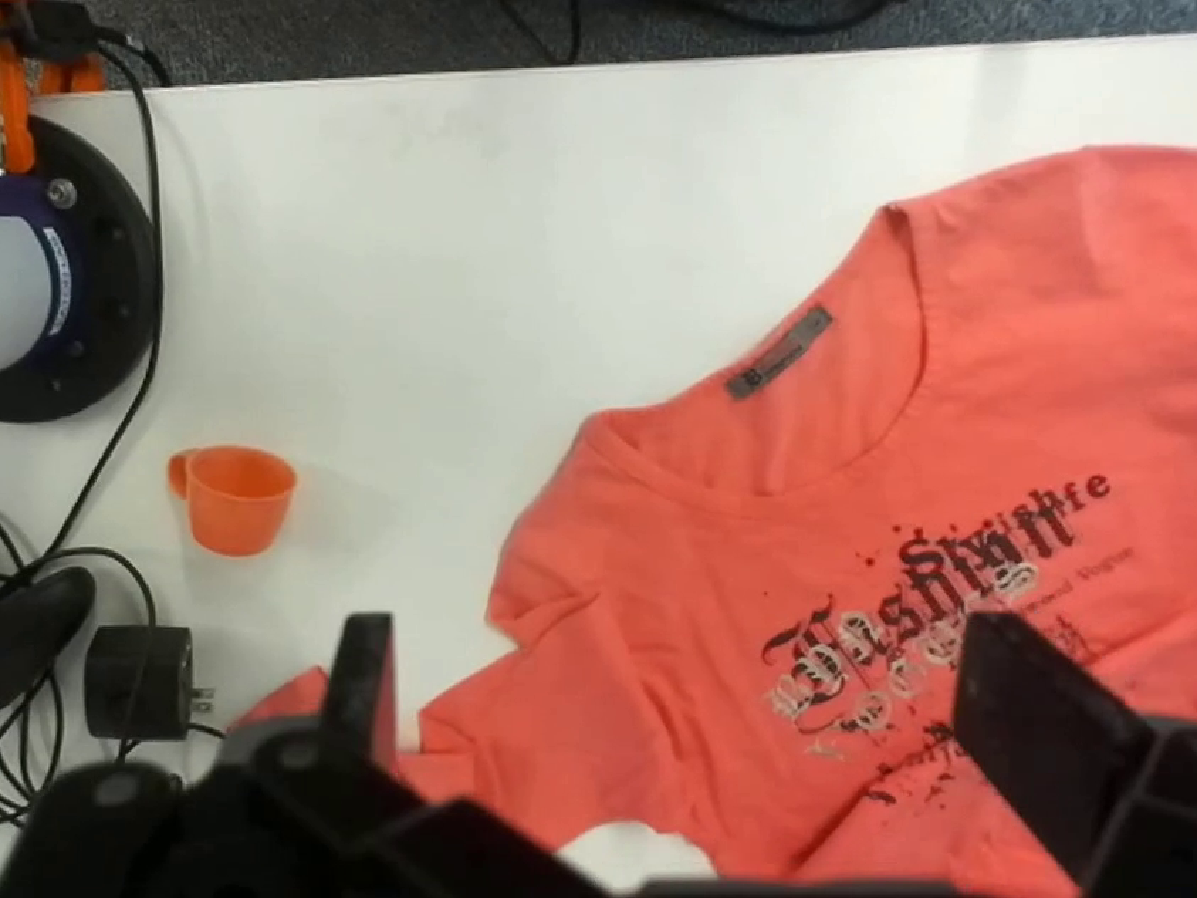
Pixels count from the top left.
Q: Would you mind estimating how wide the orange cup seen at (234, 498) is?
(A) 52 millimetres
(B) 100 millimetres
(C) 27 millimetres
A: A
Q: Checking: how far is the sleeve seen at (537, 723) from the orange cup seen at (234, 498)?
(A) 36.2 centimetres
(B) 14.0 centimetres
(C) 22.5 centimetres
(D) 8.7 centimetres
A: C
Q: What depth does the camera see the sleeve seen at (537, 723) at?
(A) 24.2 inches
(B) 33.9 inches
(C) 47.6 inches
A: A
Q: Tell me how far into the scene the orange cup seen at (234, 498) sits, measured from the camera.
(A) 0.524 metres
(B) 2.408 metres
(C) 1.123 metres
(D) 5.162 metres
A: A
